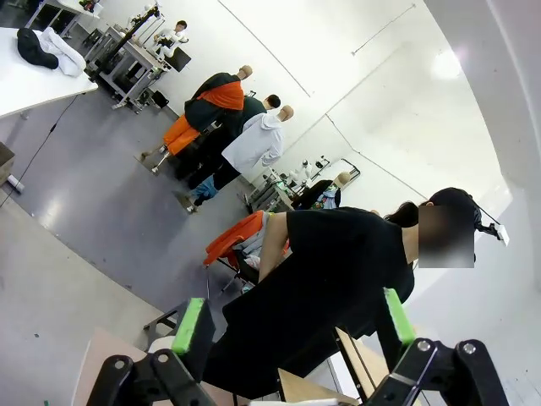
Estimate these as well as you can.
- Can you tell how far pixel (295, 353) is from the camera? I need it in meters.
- 0.86 metres
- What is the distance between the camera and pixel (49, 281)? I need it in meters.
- 1.34 metres
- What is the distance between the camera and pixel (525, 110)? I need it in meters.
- 1.36 metres
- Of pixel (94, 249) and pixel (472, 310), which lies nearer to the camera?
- Pixel (94, 249)
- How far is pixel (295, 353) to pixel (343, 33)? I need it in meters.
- 5.64 metres
